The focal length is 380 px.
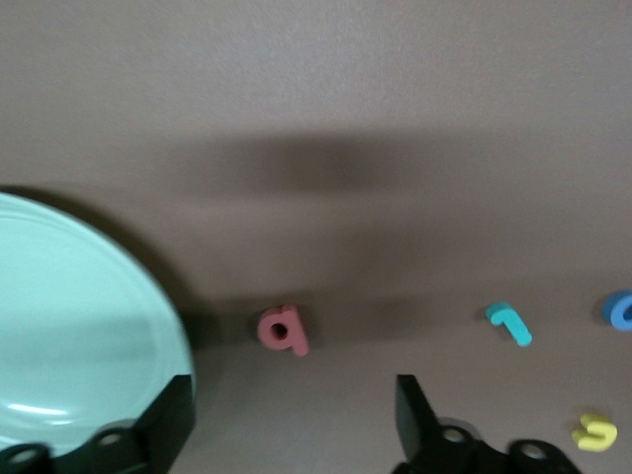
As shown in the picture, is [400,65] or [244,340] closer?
[400,65]

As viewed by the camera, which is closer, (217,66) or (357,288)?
(217,66)

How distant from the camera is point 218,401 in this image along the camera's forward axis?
24.7 cm

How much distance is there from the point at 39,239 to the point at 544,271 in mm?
281

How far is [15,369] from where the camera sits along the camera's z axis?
0.735 feet

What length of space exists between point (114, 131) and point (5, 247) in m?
0.085

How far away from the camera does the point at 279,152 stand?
0.196 m

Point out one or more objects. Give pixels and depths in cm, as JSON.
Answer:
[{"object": "green plate", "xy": [79, 337], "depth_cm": 21.9}]

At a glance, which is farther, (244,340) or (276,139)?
(244,340)

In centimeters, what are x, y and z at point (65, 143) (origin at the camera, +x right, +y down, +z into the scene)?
(-12.7, -4.9, 18.9)

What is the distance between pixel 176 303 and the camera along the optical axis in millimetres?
222

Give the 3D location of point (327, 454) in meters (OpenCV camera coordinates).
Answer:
(0.006, 0.149, 0.266)

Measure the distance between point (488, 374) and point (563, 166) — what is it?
0.137 meters

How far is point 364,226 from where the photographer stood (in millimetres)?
211

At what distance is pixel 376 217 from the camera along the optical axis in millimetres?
210

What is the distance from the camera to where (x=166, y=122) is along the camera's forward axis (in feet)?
0.619

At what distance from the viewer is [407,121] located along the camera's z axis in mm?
193

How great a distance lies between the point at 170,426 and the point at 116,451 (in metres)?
0.032
